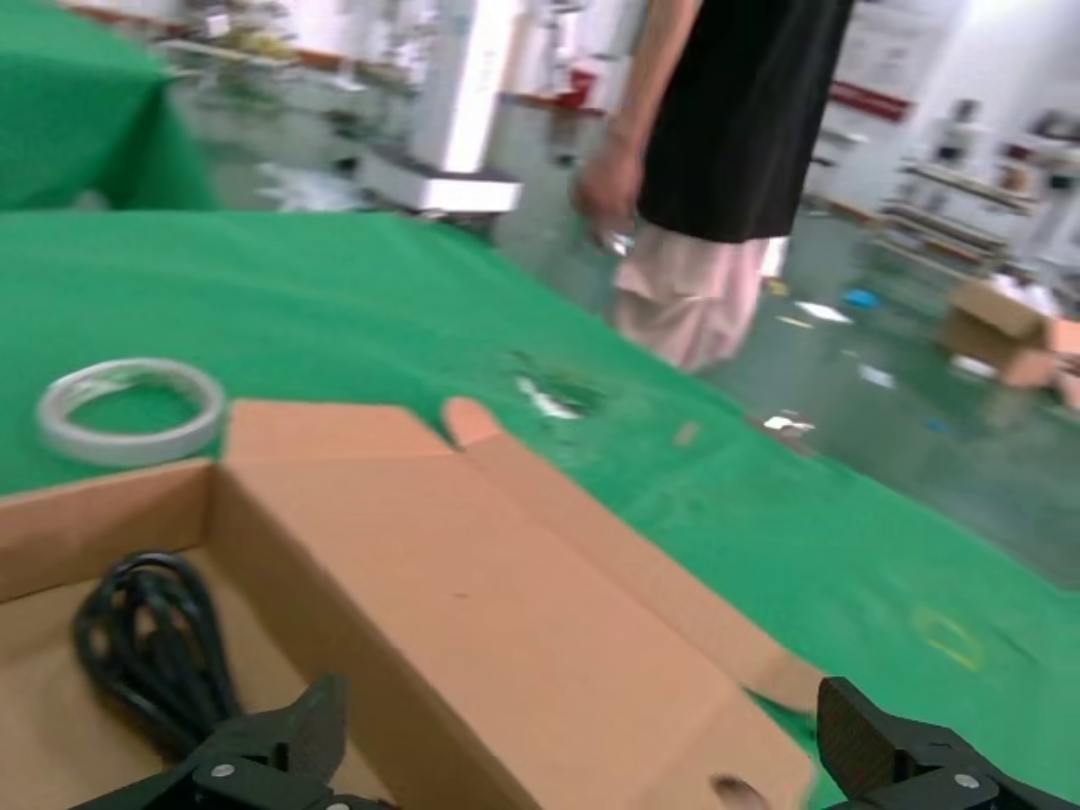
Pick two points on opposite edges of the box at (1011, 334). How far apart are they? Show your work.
True span ≈ 34.5 cm
Endpoints: (997, 368), (1025, 305)
Span in the image = √((1025 - 997)² + (368 - 305)²) = 69 px
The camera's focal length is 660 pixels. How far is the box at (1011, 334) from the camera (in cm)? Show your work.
Depth = focal length · true span / span in the image = 660 · 34.5 / 69 = 330.0 cm
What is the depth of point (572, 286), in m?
2.721
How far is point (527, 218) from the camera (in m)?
3.336
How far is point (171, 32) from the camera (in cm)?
407.9
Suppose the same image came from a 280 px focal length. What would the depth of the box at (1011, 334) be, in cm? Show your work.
Depth = focal length · true span / span in the image = 280 · 34.5 / 69 = 140.0 cm
